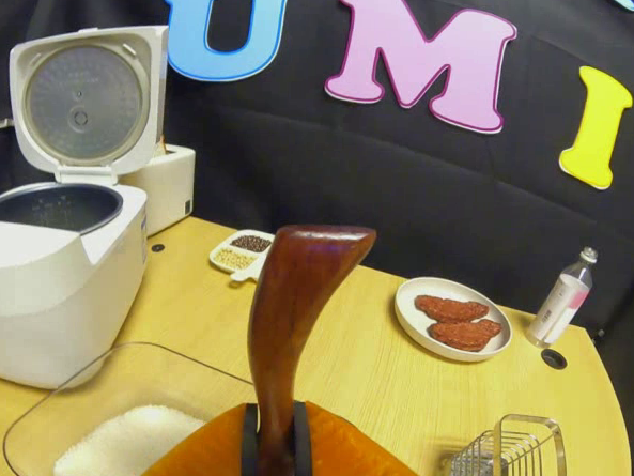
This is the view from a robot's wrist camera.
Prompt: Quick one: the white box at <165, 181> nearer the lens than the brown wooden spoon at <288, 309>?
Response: no

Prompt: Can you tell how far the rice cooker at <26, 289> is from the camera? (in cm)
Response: 16.9

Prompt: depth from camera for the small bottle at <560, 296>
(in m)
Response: 0.436

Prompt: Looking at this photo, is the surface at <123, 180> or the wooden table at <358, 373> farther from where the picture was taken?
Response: surface at <123, 180>

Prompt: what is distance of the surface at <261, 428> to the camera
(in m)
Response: 0.106

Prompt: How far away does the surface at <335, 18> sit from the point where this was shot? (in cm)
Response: 57.4

